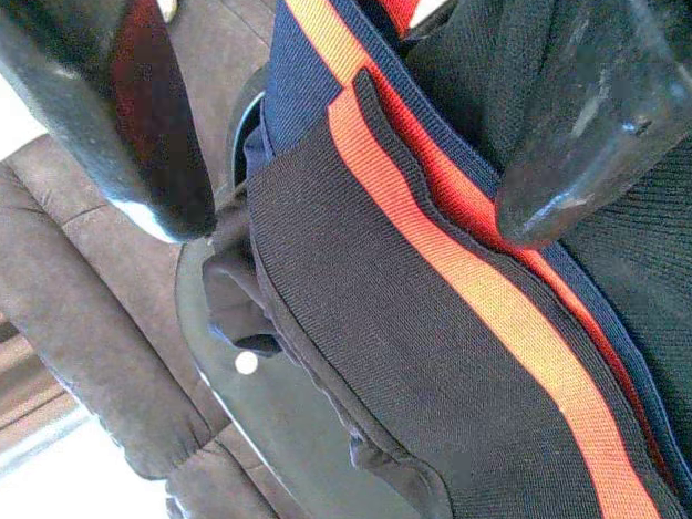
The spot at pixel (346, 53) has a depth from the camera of 0.099 meters.
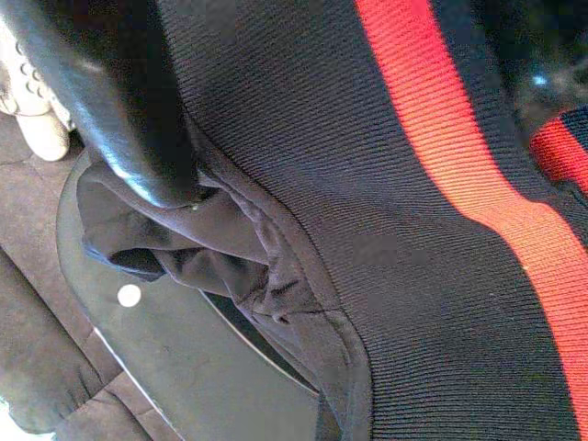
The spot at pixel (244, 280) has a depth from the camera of 0.209 meters.
